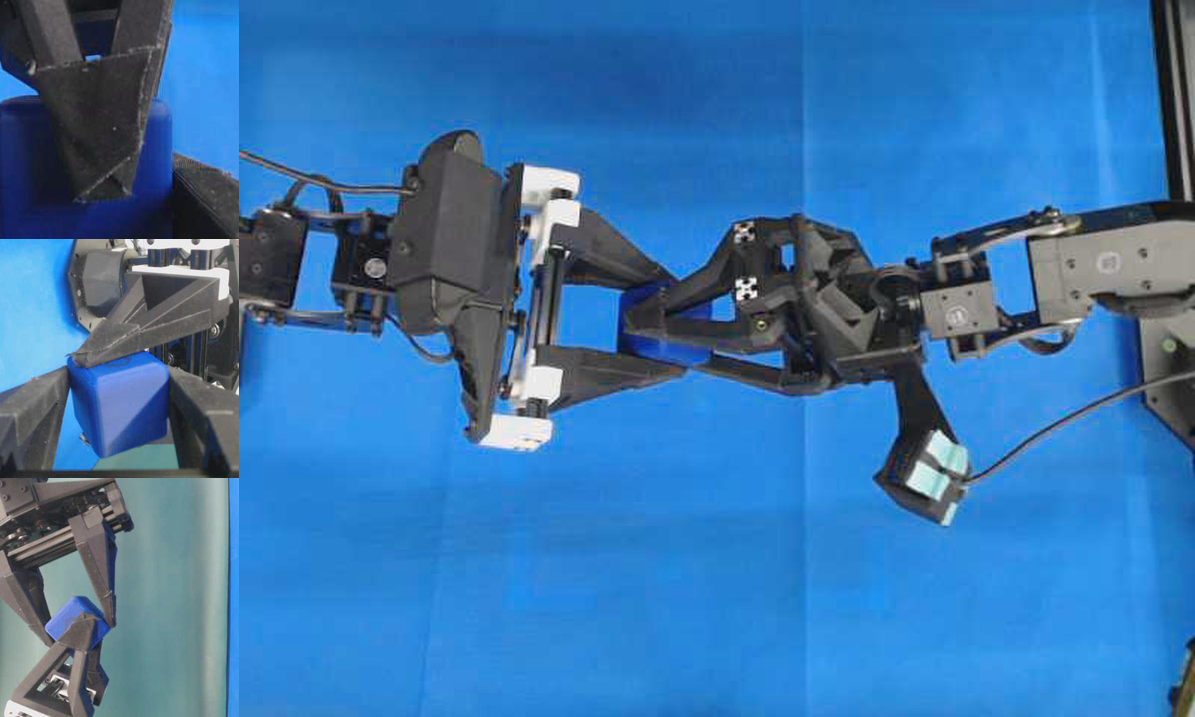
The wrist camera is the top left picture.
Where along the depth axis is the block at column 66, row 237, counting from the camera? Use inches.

The depth is 5.7 inches.

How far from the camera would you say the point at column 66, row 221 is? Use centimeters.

Somewhere near 14.4 centimeters.

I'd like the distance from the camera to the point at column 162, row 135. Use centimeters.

14.5 centimeters, roughly.

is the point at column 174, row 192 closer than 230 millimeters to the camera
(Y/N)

Y

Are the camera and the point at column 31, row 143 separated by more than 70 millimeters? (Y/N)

Y

